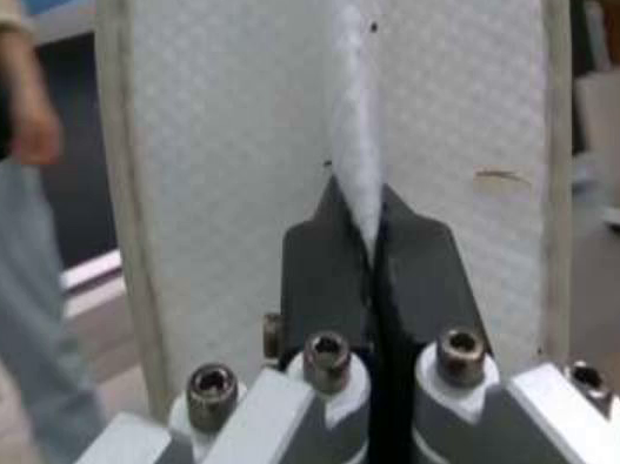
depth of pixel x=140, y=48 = 0.169 m
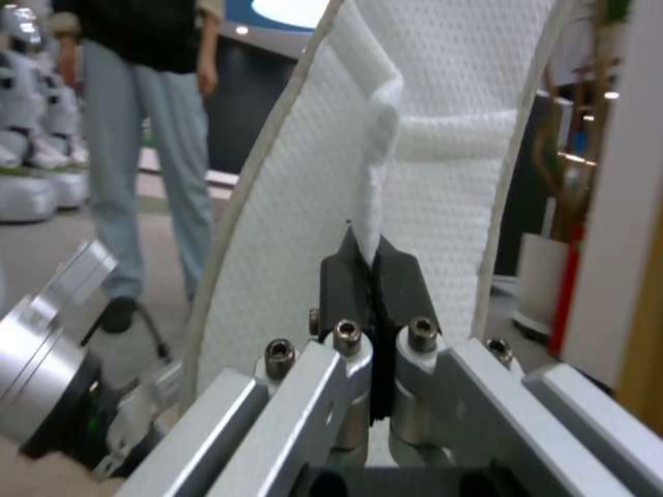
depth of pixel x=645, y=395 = 0.890 m
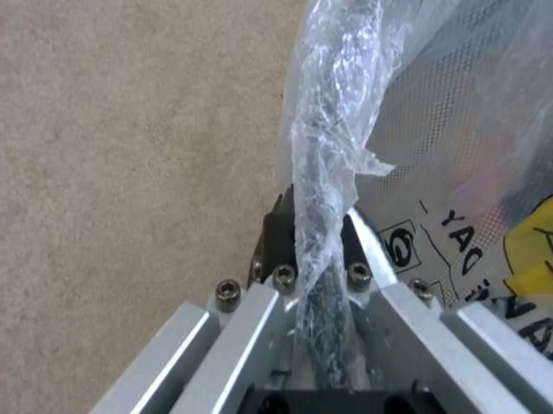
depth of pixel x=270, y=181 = 0.422 m
